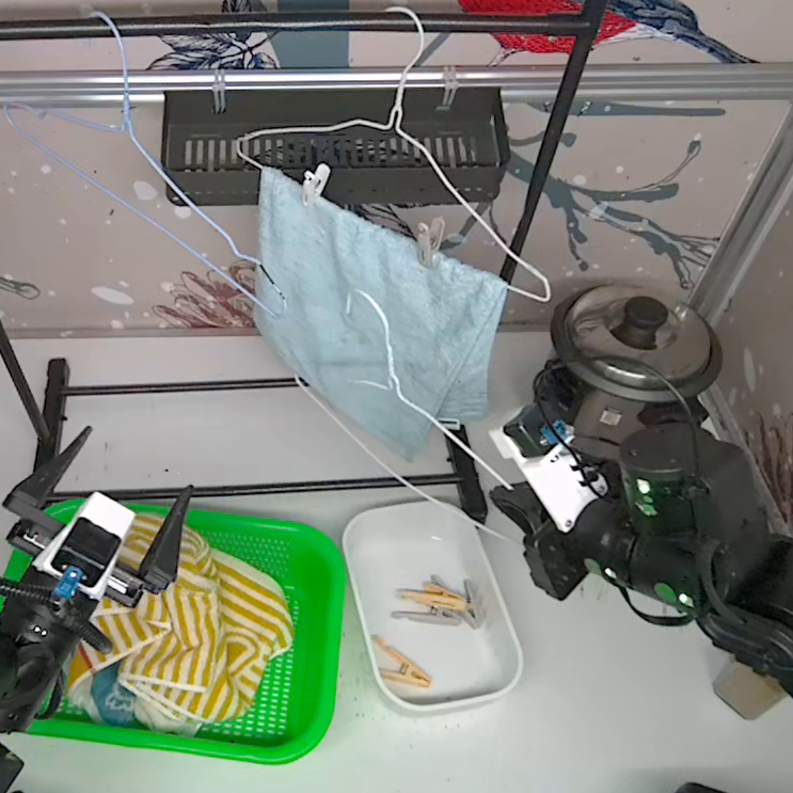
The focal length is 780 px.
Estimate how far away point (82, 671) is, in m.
0.801
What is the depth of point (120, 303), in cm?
125.0
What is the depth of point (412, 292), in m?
0.845
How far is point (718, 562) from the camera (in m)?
0.468
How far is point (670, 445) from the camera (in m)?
0.493
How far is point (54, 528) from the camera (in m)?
0.558
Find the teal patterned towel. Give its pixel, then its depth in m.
(106, 682), 0.860 m
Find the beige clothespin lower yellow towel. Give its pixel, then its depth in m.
(405, 670), 0.877 m
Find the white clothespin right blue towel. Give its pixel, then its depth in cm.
(429, 240), 76.3 cm
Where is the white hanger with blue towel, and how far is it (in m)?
(544, 294), 0.732 m
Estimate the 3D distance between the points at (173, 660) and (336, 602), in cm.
18.3
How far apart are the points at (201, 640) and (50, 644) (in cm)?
30.9
